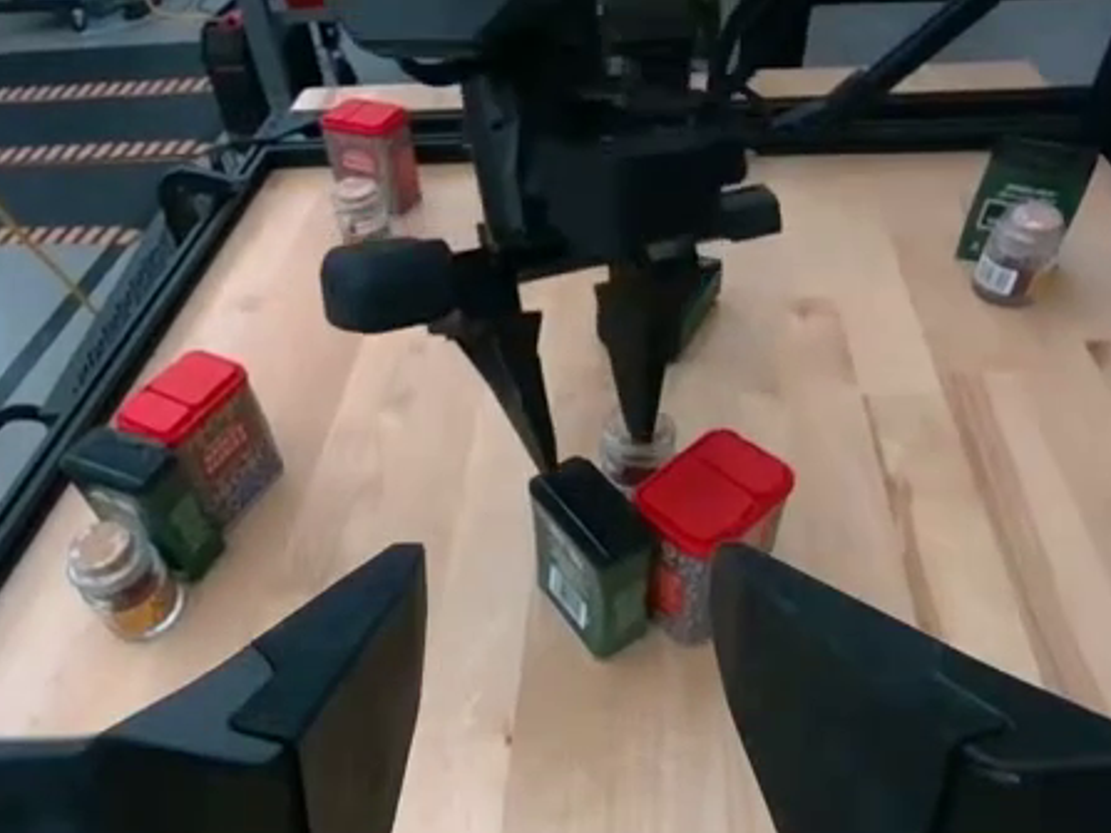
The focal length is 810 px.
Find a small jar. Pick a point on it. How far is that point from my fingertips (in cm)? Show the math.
Where the fingertips would meet: at (563, 591), depth ≈ 11.0 cm
Small jar: at (120, 578), depth ≈ 39.2 cm
Forward = object depth - fingertip depth = 39.2 - 11.0 = 28.2 cm
Right of the fingertips ≈ -19.0 cm
Down from the fingertips ≈ 4.3 cm
Distance = √(forward² + right² + down²) = √(28.2² + (-19.0)² + 4.3²) = 34.3 cm
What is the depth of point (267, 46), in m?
2.413
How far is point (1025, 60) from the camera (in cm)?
76.7
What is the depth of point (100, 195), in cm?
260.9
